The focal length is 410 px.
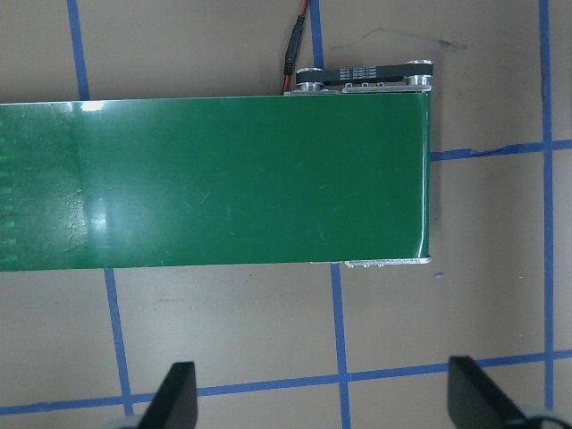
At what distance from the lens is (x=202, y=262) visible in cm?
37.5

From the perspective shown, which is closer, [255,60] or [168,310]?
[255,60]

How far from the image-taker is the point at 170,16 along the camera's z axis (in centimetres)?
40.9

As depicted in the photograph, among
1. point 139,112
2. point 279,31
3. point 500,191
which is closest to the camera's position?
point 139,112

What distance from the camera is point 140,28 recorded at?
409 mm

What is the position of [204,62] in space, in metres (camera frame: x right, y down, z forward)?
(-0.088, -0.151, 0.415)

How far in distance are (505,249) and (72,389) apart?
0.502 metres

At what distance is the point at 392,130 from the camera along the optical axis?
0.365m

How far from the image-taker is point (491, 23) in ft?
1.375

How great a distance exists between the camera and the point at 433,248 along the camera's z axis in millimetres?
449

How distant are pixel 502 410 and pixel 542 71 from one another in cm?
42.7

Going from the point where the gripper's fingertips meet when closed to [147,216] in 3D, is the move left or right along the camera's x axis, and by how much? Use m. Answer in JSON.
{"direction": "left", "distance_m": 0.139}

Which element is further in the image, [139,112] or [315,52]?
[315,52]

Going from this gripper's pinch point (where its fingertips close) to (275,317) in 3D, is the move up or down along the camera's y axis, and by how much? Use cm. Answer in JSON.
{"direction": "down", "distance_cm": 5.6}

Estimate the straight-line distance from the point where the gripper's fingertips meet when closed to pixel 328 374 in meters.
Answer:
0.330

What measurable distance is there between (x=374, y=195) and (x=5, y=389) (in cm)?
45.3

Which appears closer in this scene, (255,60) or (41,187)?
(41,187)

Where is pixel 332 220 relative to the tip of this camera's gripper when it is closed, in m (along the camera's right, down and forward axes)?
(0.026, -0.052, 0.215)

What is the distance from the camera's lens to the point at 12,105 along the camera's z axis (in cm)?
35.4

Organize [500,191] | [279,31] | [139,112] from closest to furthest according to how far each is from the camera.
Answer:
[139,112] < [279,31] < [500,191]

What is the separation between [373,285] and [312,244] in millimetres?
115

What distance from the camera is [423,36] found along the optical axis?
0.419 metres

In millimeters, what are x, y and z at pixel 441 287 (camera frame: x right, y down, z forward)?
(166, 83, 455)

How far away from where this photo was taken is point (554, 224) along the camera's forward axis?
44.9 cm

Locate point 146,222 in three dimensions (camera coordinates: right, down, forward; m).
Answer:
(-0.130, 0.010, 0.370)

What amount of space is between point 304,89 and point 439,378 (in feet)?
1.154

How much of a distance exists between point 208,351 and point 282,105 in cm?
27.8
